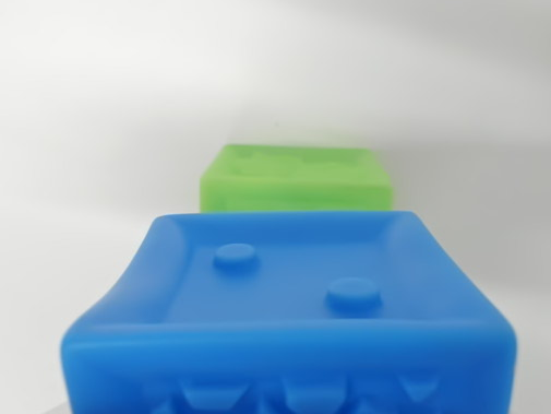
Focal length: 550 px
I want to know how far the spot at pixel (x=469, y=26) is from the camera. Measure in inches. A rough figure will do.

I'd say 7 inches.

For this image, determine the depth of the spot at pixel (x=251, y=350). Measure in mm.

The spot at pixel (x=251, y=350) sits about 69 millimeters away.

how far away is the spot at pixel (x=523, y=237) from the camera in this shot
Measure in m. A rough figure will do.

Estimated at 0.21 meters.

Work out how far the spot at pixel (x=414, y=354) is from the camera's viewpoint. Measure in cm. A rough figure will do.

That's 7 centimeters.

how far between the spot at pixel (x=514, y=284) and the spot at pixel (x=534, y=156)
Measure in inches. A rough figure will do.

They're about 2 inches apart.

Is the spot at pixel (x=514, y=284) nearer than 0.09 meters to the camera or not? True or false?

False

